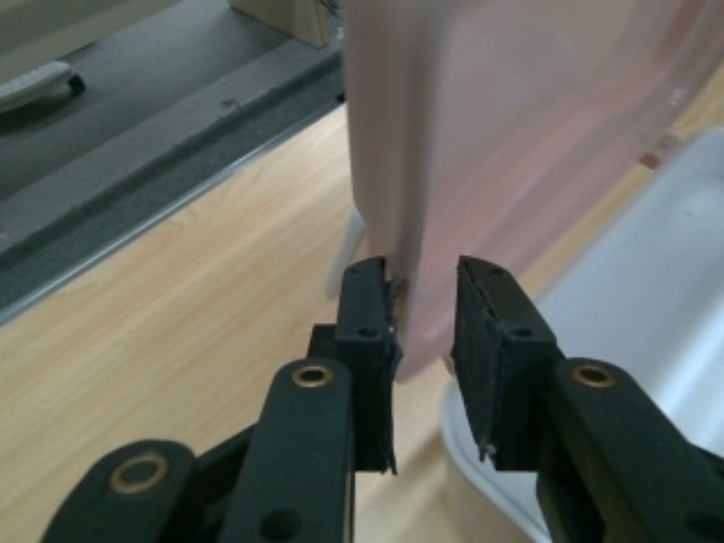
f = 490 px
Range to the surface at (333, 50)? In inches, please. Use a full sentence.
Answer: Looking through the camera, the surface at (333, 50) is about 65in away.
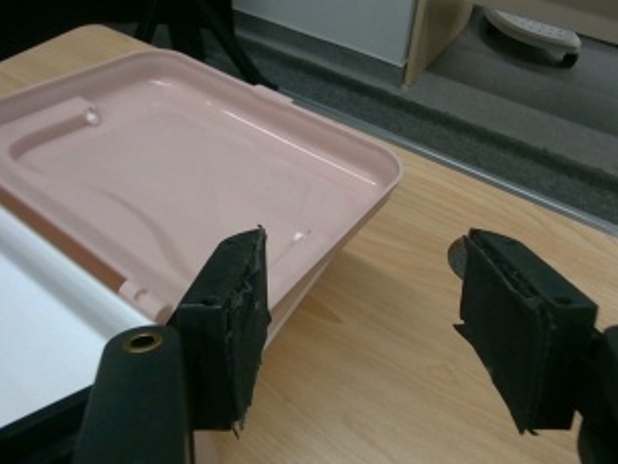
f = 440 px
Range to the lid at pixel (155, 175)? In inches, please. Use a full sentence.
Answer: Looking through the camera, the lid at pixel (155, 175) is about 10in away.
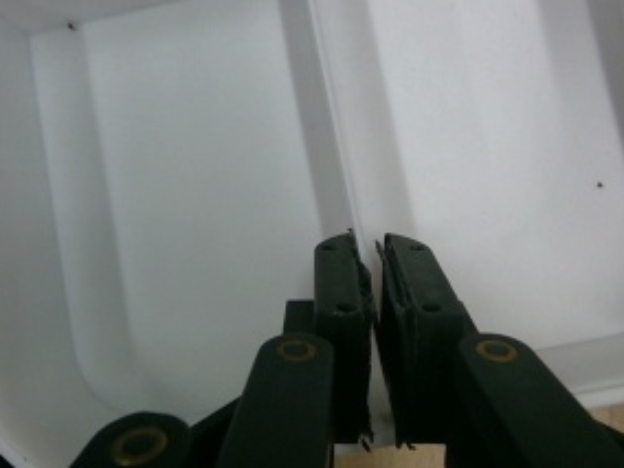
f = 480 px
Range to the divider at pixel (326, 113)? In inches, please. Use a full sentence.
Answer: Looking through the camera, the divider at pixel (326, 113) is about 6in away.
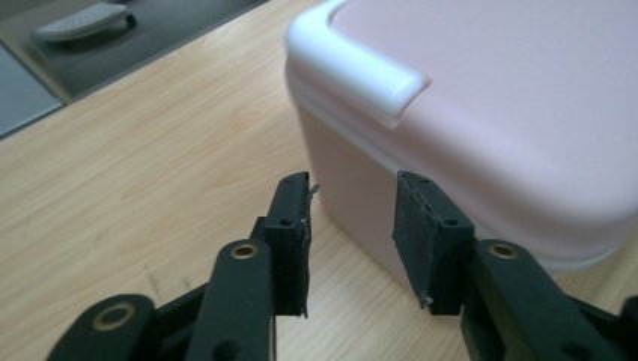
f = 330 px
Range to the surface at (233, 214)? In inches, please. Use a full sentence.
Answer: Looking through the camera, the surface at (233, 214) is about 11in away.
